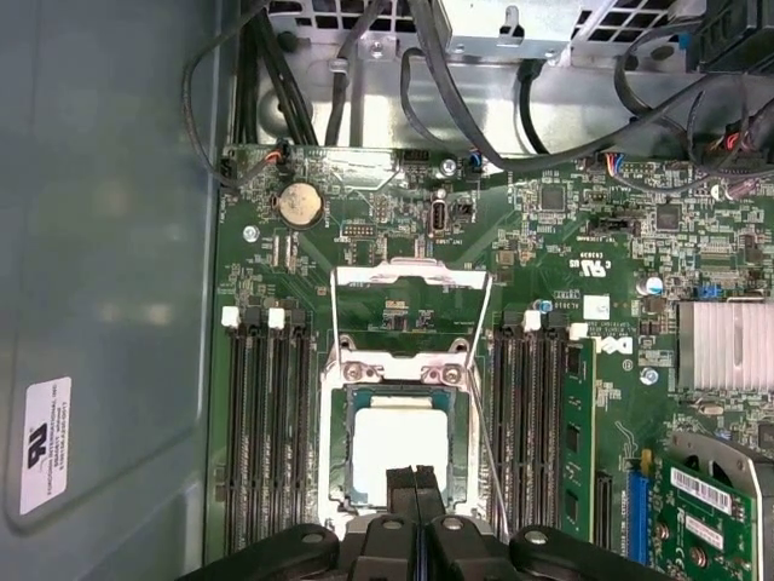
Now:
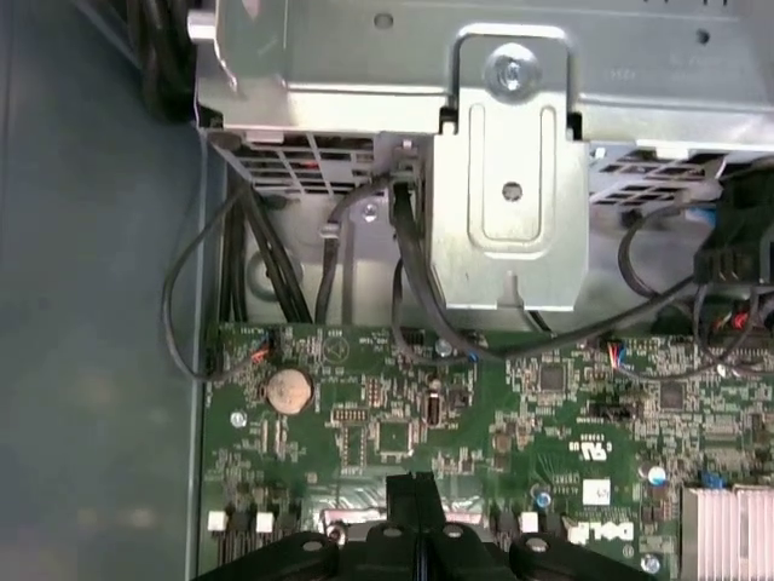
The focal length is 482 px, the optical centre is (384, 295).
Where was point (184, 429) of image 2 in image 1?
[199, 231]
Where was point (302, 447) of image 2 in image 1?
[312, 261]
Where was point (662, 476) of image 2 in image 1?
[659, 287]
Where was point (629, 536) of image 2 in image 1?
[628, 350]
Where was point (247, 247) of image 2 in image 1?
[259, 85]
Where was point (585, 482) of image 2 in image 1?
[586, 298]
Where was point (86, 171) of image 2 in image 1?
out of view
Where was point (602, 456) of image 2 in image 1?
[602, 273]
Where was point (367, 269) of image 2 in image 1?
[373, 102]
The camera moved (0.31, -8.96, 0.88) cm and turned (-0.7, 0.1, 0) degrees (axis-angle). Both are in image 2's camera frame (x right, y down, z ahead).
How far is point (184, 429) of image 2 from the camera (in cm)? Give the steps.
In image 1: (199, 231)
Lens distortion: small
Without the rotation = (199, 231) rotated by (0.7, -0.1, 0) degrees = (198, 225)
Shift in y = 225 - 429 = -204 px
Pixels from centre = 225 - 295 = -70 px
Depth = (focal length × move down - pixels from centre × move ahead) / shift = (482 × (-8.96) - (-70) × 0.88) / (-204) = (-4318.72 - (-61.6)) / (-204) = -4257.12 / (-204) = 20.9 cm
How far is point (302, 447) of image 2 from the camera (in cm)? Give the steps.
In image 1: (312, 261)
Lens distortion: small
Without the rotation = (312, 261) rotated by (0.7, -0.1, 0) degrees = (311, 255)
Shift in y = 255 - 447 = -192 px
Pixels from centre = 255 - 295 = -40 px
Depth = (focal length × move down - pixels from centre × move ahead) / shift = (482 × (-8.96) - (-40) × 0.88) / (-192) = (-4318.72 - (-35.2)) / (-192) = -4283.52 / (-192) = 22.3 cm
